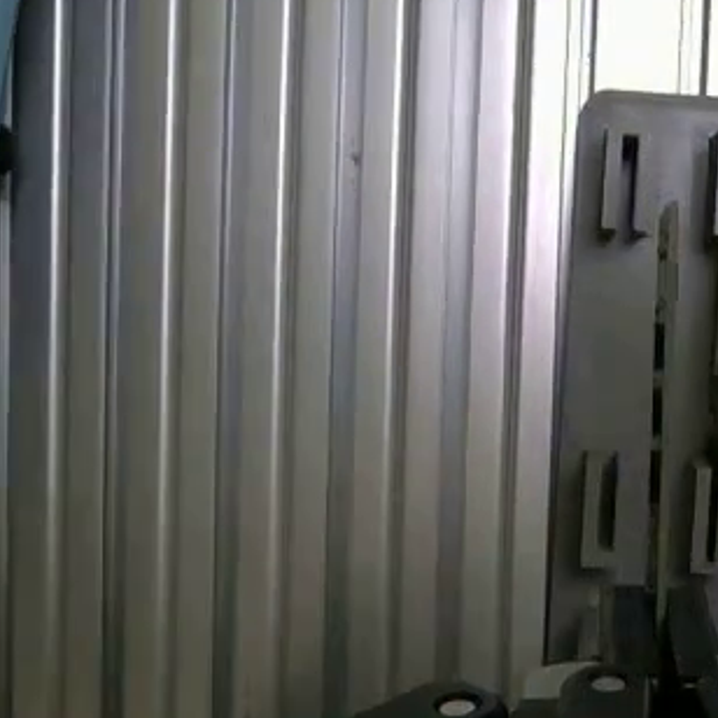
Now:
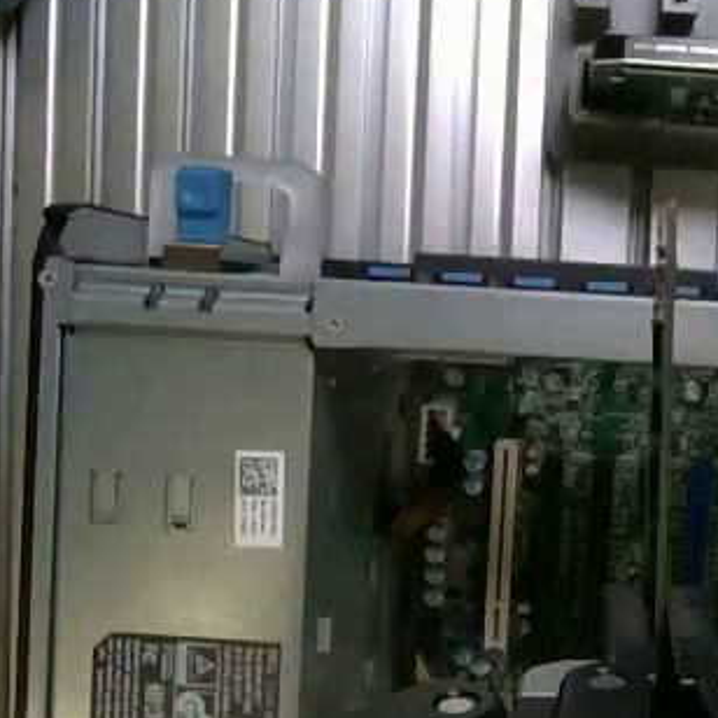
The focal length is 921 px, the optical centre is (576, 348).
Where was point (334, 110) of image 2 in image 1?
[287, 640]
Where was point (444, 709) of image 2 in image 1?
on the gripper
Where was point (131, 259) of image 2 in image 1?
out of view
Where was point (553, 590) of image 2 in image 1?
out of view
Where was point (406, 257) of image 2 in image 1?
out of view
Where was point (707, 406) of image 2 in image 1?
out of view
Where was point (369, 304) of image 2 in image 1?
out of view
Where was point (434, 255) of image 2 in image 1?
out of view
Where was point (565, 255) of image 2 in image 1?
out of view
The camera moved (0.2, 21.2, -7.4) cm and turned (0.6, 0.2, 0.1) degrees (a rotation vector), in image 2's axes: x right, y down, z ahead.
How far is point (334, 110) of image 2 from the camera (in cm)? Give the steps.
Same point in image 1: (287, 640)
Lens distortion: small
Corrected for the turn = (287, 640) rotated by (-0.6, -0.2, -0.1) degrees = (283, 651)
Disparity in y = 651 - 110 = 541 px
Pixels from centre = 651 - 348 = 303 px
Depth = (focal length * move down - pixels from centre * move ahead) / disparity = (921 * 21.2 - 303 * (-7.4)) / 541 = (19525.2 - (-2242.2)) / 541 = 21767.4 / 541 = 40.2 cm
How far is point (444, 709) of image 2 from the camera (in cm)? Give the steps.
Same point in image 1: it moves with the camera, so can't triangulate
Depth ~ 10.0 cm
